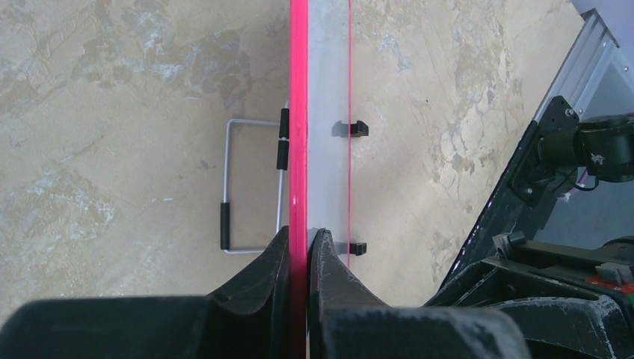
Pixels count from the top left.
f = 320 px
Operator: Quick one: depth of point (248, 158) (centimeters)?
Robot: 37.5 centimeters
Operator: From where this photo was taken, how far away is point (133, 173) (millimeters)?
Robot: 332 millimeters
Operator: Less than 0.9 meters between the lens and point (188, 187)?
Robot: yep
